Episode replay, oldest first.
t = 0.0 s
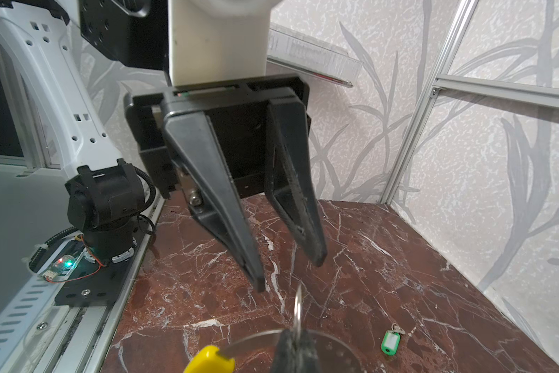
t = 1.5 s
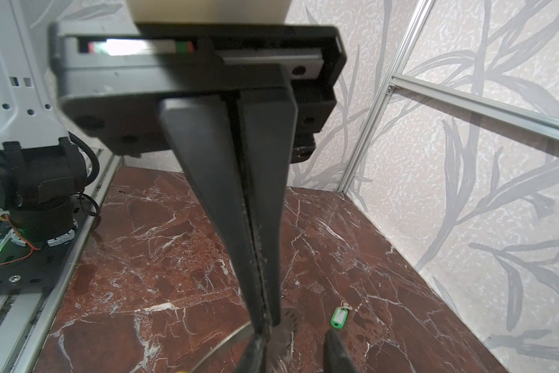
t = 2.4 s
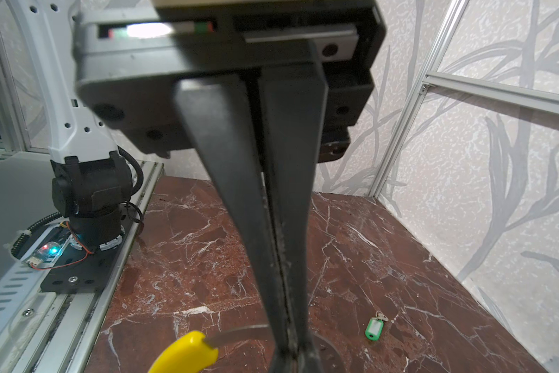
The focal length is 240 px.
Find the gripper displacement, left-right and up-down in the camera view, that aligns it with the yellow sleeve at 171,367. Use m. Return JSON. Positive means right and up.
{"right_m": -0.049, "up_m": -0.014}
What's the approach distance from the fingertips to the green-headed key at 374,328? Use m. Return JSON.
{"result_m": 0.206}
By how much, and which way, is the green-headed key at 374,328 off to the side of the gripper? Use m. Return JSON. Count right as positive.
{"right_m": 0.141}
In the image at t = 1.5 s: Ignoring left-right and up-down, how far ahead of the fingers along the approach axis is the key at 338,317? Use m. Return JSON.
{"result_m": 0.227}
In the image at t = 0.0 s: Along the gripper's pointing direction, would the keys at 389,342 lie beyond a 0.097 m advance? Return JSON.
{"result": true}
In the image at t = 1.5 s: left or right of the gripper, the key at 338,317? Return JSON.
{"result": "right"}
